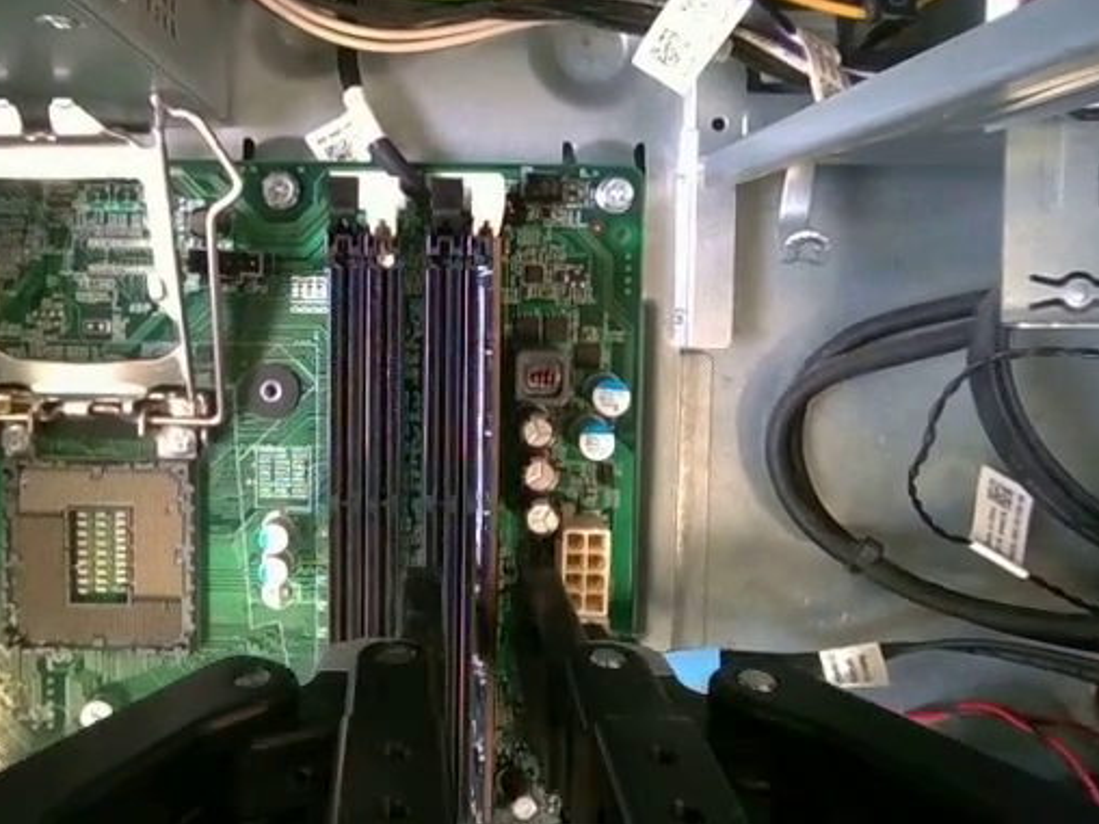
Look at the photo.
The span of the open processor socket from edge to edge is 4 cm.
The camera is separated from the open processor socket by 19 cm.
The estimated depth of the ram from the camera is 17 cm.
